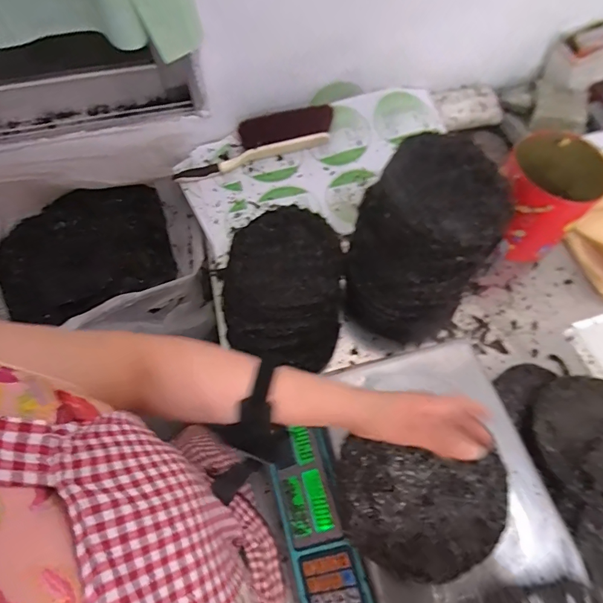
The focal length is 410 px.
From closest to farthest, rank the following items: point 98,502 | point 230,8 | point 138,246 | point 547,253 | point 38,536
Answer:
point 38,536 → point 98,502 → point 230,8 → point 547,253 → point 138,246

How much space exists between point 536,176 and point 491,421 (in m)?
0.522

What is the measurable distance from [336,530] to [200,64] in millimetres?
809

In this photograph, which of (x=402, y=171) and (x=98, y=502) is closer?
(x=98, y=502)

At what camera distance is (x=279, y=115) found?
0.854 metres

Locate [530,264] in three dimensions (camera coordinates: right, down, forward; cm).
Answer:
(45.8, -7.3, 81.0)

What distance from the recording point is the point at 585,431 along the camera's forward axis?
2.053 ft

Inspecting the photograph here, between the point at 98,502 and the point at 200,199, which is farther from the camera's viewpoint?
the point at 200,199

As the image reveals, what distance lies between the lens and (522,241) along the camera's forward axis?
0.747 m

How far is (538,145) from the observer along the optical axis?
2.401 ft

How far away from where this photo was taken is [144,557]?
207 millimetres

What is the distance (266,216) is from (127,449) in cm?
53.5

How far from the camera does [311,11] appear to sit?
29.37 inches

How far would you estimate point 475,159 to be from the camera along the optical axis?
632 mm

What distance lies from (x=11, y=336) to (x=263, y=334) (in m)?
0.405

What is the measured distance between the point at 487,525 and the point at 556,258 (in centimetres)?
56.8

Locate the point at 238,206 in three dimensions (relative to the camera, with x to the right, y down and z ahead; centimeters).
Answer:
(-13.4, -20.2, 86.9)

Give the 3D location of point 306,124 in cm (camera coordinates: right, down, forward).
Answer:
(1.1, -37.7, 86.6)

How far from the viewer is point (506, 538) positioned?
45.5cm

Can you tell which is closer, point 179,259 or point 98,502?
point 98,502

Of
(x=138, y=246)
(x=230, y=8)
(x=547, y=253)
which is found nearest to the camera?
(x=230, y=8)

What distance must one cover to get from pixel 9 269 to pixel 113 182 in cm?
31.0

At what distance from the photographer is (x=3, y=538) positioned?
6.53 inches
